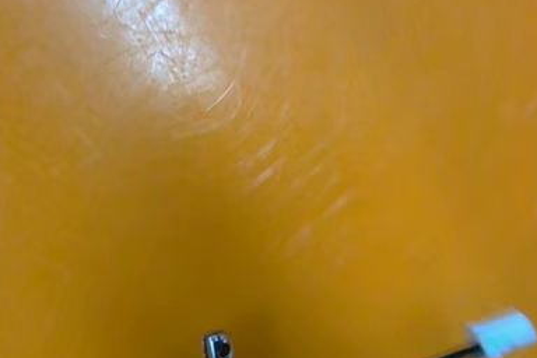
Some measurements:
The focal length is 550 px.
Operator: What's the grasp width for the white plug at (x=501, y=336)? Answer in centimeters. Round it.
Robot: 1 cm
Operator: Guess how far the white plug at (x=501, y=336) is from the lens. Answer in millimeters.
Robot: 111 mm
